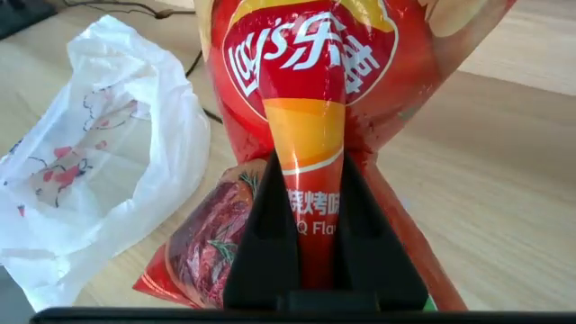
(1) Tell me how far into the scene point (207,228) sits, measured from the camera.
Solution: Around 0.108 m.
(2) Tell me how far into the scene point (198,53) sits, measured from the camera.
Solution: Around 0.489 m.
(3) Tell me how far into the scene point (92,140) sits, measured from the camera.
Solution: Around 0.368 m.
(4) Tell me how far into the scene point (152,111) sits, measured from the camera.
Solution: Around 0.295 m.
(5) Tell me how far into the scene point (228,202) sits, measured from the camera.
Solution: Around 0.109 m.
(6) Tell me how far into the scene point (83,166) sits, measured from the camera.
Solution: Around 0.344 m.
